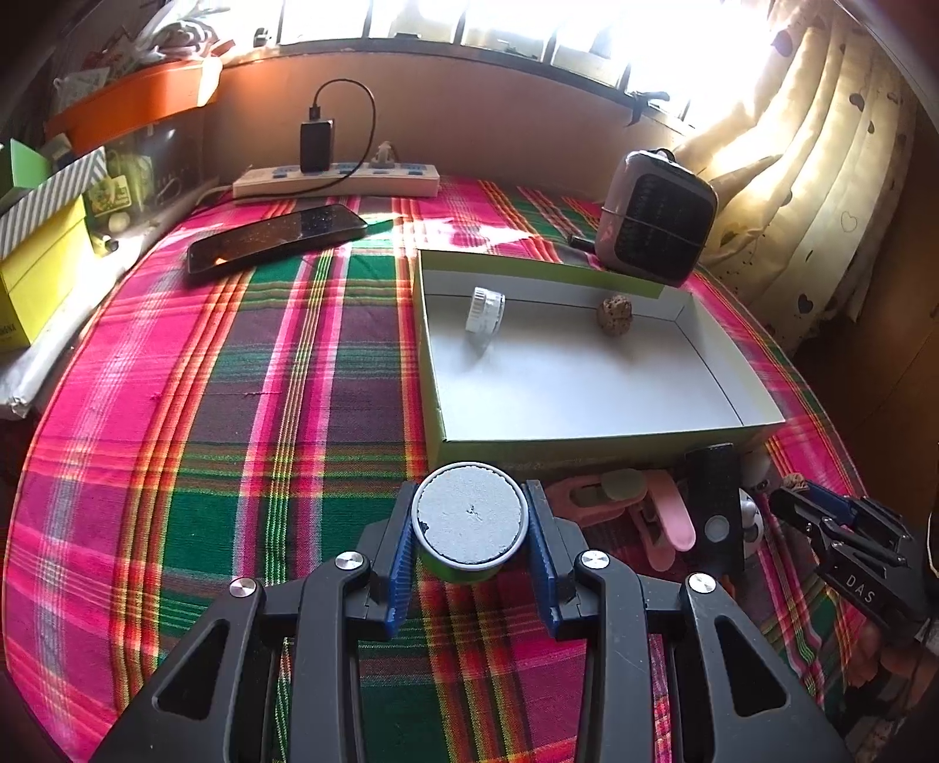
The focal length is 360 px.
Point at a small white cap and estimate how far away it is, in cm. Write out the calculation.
Location: (485, 309)
Opposite edges: (479, 335), (491, 291)
Span in pixels = √((491 - 479)² + (335 - 291)²) = 46 px
True span ≈ 2.8 cm
Distance = focal length × true span / span in pixels = 360 × 2.8 / 46 = 21.9 cm
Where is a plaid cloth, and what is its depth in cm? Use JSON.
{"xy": [235, 411], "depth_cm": 15.4}
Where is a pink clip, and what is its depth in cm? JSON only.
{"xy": [674, 516], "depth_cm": 13.6}
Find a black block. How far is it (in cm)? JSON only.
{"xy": [713, 505], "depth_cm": 13.9}
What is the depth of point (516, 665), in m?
0.107
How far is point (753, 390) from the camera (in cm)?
20.9
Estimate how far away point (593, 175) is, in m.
0.507
